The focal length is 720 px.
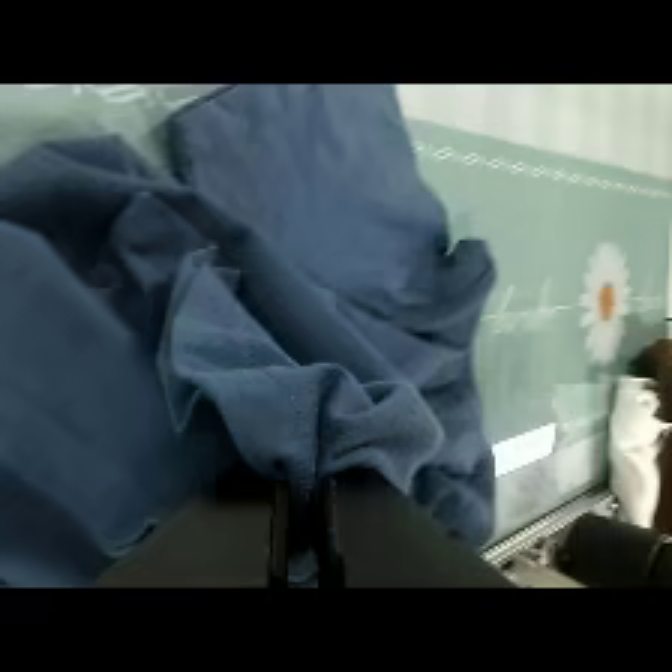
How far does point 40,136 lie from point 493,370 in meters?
0.373

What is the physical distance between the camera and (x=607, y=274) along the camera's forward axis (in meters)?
0.687

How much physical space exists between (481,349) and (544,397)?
121 millimetres

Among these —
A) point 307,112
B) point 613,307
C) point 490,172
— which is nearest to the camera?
point 307,112

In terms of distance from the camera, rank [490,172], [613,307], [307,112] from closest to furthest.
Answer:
1. [307,112]
2. [490,172]
3. [613,307]

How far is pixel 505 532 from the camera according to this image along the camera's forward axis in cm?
58.4

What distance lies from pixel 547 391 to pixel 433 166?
250 millimetres

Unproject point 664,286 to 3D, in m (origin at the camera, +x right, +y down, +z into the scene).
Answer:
(0.392, -0.068, 0.805)

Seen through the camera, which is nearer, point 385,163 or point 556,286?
point 385,163

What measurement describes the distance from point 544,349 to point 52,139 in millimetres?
447

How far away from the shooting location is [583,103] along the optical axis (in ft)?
2.000

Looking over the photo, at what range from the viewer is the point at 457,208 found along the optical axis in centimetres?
48.7

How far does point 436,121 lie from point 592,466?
0.407 meters

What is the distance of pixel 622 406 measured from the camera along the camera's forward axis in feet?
2.343

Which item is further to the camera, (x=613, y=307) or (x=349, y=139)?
(x=613, y=307)

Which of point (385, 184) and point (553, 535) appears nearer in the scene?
point (385, 184)

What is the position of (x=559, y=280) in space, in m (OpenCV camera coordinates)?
(0.209, -0.057, 0.612)

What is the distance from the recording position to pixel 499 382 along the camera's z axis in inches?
21.72

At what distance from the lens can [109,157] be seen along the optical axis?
0.292 meters

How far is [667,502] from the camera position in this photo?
0.729 m

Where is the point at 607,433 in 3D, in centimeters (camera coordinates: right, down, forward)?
(29.6, 8.6, 72.4)

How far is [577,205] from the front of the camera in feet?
2.051

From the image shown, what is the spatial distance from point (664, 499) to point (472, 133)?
1.490 ft
